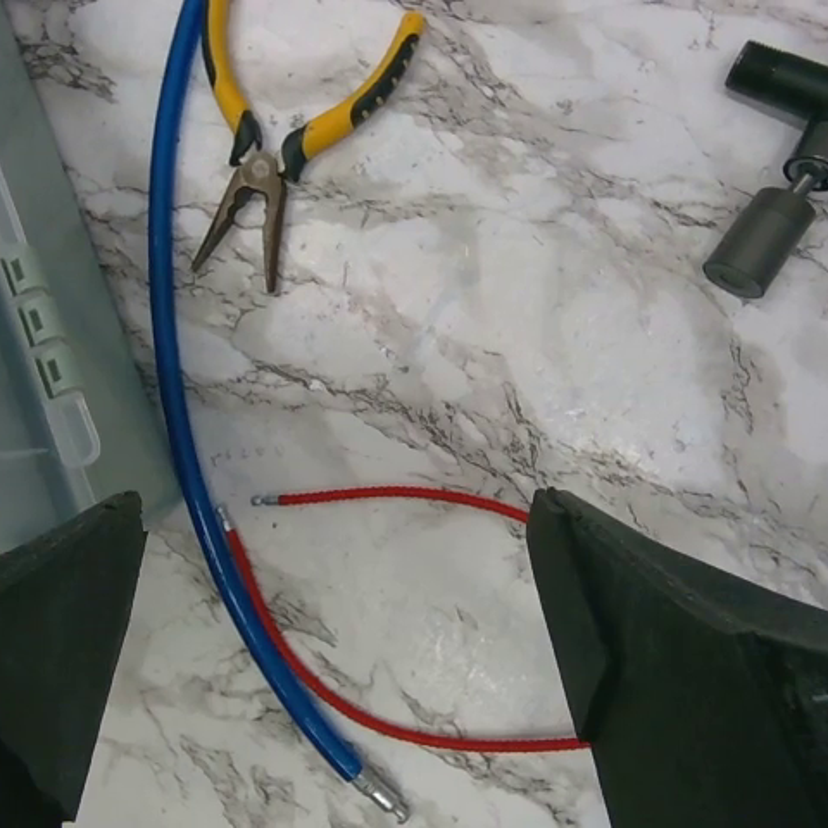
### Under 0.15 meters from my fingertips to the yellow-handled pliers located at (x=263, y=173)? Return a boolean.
false

